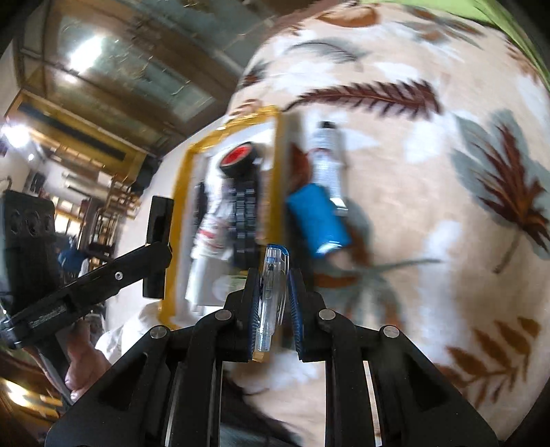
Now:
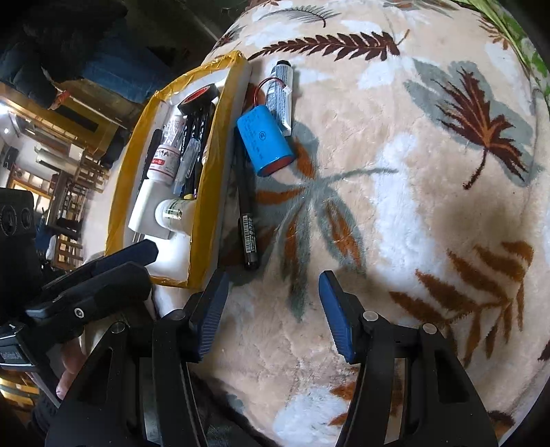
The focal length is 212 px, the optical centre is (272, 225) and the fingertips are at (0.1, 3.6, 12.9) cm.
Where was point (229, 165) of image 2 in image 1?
[284, 243]
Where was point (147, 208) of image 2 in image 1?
[204, 285]
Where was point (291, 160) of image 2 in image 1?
[347, 245]
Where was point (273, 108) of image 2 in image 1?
[324, 184]
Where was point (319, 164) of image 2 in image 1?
[373, 251]
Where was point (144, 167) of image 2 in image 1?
[191, 230]
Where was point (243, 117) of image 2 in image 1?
[297, 197]
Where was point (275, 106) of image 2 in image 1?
[326, 182]
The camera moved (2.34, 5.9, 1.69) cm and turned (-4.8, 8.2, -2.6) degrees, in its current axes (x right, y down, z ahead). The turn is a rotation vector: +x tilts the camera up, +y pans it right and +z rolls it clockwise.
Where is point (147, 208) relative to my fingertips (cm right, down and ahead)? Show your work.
Same point in image 1: (204, 285)
Lens distortion: too large to triangulate
Depth by eye ~ 19.2 cm
Right of the camera ~ -13.0 cm
Down from the camera ~ -1.7 cm
From the fingertips = (right, down, depth) - fingertips = (-13.0, -1.7, 19.2) - (0.1, 3.6, 12.9) = (-13.1, -5.3, 6.3) cm
Between the fingers? no
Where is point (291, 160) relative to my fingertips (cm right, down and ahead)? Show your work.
Same point in image 1: (347, 245)
Lens distortion: small
Without the rotation = (347, 245) rotated by (4.8, -8.2, 2.6) degrees = (313, 229)
Parallax in y = 229 - 160 = 69 px
Pixels from centre = 229 - 225 = 4 px
Depth = (focal length * move down - pixels from centre * move ahead) / parallax = (212 * 5.9 - 4 * 1.69) / 69 = (1250.8 - 6.76) / 69 = 1244.04 / 69 = 18.0 cm
Right of the camera ~ 1.7 cm
Down from the camera ~ -5.7 cm
From the fingertips = (right, down, depth) - fingertips = (1.7, -5.7, 18.0) - (0.1, 3.6, 12.9) = (1.6, -9.3, 5.1) cm
Between the fingers? no
